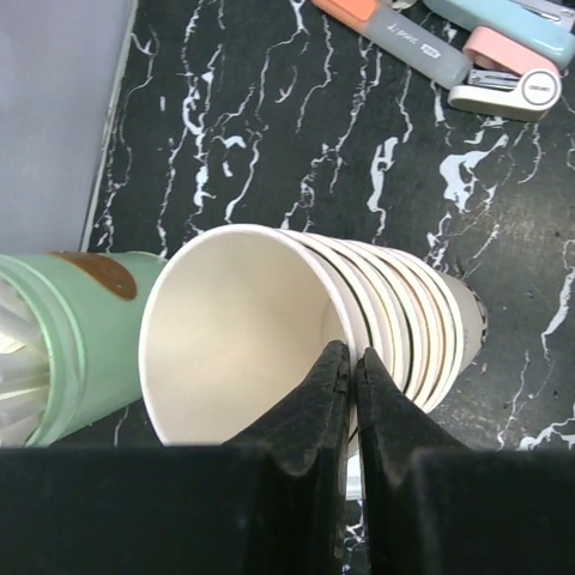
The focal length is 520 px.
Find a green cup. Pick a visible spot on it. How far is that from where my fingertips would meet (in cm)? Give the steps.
Where the fingertips would meet: pixel (352, 354), depth ≈ 14.9 cm
Green cup: pixel (83, 290), depth ≈ 27.2 cm
Ahead = object depth − fingertip depth = 27.2 − 14.9 = 12.3 cm
Right of the fingertips ≈ -14.4 cm
Down from the fingertips ≈ -1.9 cm
Straight-line distance = √(ahead² + right² + down²) = √(12.3² + (-14.4)² + (-1.9)²) = 19.0 cm
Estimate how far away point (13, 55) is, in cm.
32.8
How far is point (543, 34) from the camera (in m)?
0.312
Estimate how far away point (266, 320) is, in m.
0.203
